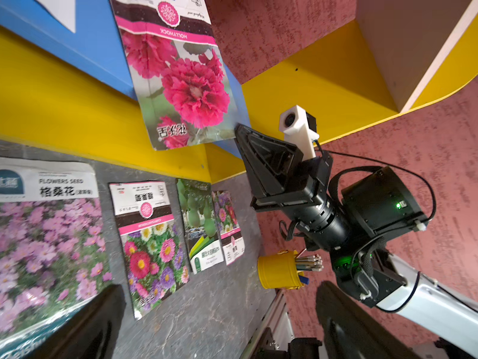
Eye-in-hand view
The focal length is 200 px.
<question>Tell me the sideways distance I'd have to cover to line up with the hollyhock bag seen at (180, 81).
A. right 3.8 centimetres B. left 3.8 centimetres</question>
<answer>B</answer>
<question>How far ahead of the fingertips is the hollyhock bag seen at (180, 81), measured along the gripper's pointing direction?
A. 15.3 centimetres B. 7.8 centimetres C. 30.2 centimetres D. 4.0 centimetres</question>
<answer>A</answer>
